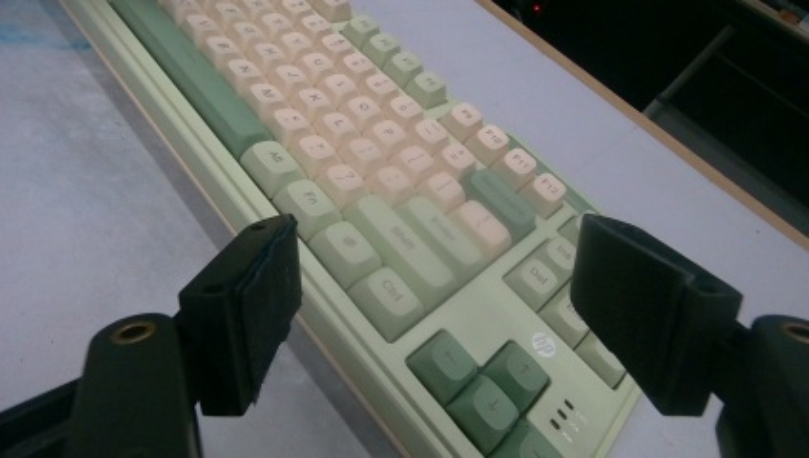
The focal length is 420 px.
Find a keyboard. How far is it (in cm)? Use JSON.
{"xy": [315, 128], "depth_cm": 18.6}
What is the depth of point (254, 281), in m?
0.07
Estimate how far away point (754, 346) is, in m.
0.06
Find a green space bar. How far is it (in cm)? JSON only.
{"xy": [228, 117], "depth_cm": 16.8}
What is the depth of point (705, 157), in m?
1.41
